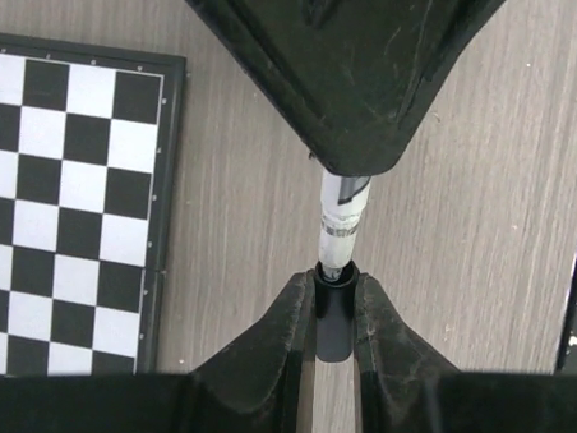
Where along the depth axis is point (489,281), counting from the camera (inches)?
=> Roughly 15.7 in.
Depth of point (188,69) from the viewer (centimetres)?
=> I'd say 42.2 cm.
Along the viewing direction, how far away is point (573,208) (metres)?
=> Estimated at 0.380 m.
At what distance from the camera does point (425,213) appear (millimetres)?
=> Roughly 401 mm.
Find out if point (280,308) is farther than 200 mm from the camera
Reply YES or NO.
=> NO
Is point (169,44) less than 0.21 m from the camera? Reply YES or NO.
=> NO
